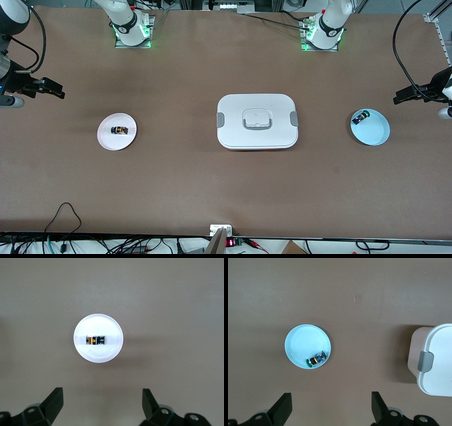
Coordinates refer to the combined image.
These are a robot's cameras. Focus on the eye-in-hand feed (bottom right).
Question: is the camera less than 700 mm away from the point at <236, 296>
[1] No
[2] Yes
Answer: [2] Yes

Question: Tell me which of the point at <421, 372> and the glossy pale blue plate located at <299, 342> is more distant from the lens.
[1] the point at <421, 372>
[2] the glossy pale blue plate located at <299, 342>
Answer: [2] the glossy pale blue plate located at <299, 342>

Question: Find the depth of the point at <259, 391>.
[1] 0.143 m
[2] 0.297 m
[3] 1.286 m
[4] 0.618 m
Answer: [4] 0.618 m

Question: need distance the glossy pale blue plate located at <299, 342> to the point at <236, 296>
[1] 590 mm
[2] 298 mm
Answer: [2] 298 mm

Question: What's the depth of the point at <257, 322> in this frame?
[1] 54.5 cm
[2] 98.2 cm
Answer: [1] 54.5 cm

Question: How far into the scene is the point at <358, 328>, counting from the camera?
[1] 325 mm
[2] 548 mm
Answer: [2] 548 mm

